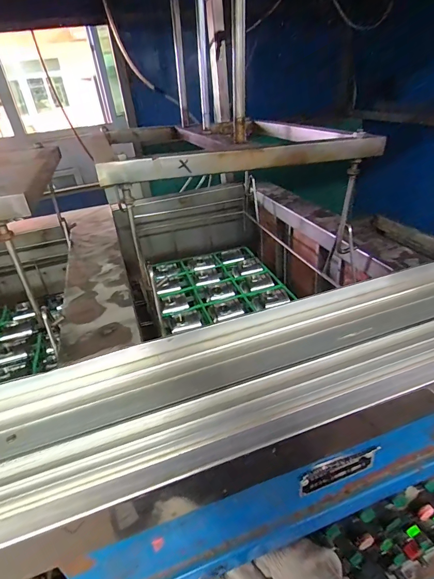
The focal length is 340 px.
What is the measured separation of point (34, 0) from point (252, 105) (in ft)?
3.70

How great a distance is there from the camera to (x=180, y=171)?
2.005 ft

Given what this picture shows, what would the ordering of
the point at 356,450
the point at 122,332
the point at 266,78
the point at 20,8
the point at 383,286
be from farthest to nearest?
the point at 266,78
the point at 20,8
the point at 122,332
the point at 383,286
the point at 356,450

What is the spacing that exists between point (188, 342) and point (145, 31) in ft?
4.68

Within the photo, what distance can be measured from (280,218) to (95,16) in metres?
1.06

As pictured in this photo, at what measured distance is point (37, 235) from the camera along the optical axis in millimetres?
1272

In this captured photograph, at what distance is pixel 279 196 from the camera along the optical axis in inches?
53.41

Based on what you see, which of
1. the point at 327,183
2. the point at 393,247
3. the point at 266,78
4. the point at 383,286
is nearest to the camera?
the point at 383,286

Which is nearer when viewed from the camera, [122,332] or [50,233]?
[122,332]

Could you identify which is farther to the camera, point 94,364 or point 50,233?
point 50,233

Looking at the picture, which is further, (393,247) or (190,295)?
(190,295)

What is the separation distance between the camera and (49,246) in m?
1.31

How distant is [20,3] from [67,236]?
906mm

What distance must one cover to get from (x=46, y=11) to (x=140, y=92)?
0.49 m

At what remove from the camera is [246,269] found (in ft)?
4.55

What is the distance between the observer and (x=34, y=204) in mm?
1417

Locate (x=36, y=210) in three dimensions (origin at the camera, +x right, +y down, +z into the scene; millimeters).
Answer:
(-763, -333, 1419)

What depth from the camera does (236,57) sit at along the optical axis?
2.087 feet

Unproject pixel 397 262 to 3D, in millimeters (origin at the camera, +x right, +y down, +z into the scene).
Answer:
(449, -66, 837)

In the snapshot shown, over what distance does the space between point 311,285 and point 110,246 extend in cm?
69.9

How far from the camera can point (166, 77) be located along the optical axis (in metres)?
1.35

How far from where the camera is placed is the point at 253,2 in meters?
1.49

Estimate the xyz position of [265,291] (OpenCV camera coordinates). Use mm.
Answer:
(172, 8, 1193)
